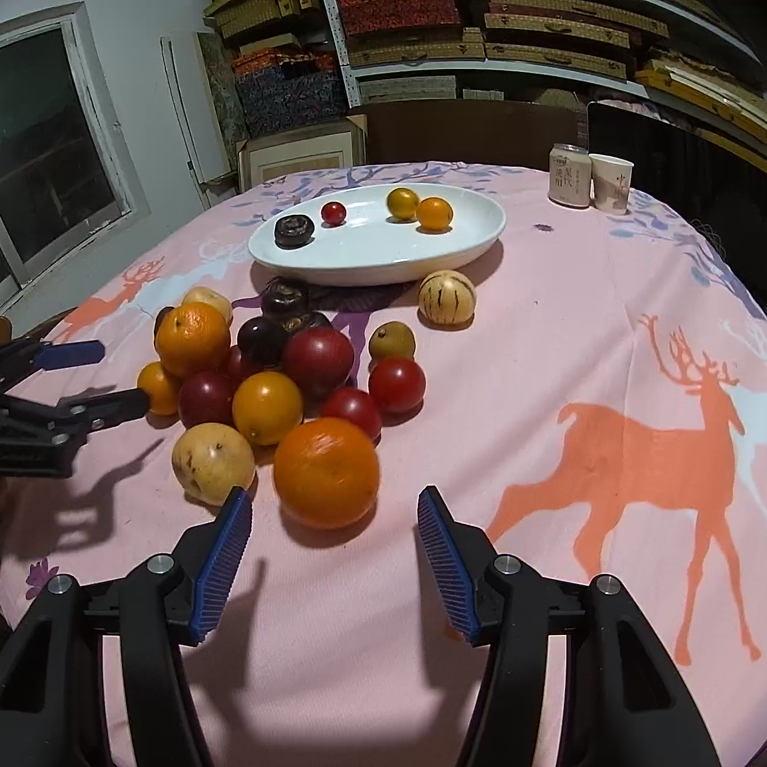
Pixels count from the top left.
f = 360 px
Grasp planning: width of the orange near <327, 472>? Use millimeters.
I'd estimate 42 millimetres.
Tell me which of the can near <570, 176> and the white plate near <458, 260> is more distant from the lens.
It would be the can.
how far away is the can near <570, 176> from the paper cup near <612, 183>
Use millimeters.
Around 67 millimetres.
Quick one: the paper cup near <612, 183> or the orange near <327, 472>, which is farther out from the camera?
The paper cup is further.
